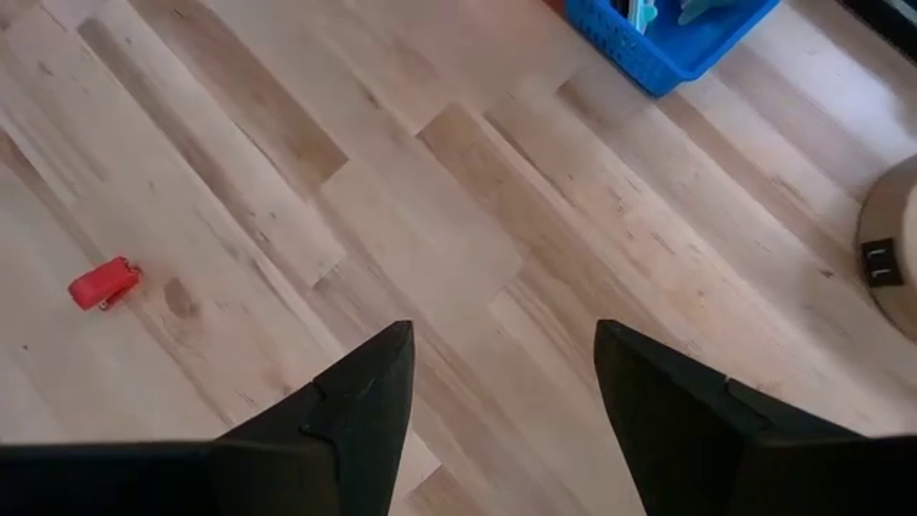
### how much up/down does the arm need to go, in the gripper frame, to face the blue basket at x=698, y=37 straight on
Up by 0.086 m.

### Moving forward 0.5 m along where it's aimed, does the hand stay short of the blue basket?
No.

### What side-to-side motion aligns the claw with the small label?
Right by 0.236 m.

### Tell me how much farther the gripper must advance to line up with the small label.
0.165 m.

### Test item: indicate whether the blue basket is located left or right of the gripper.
Right.

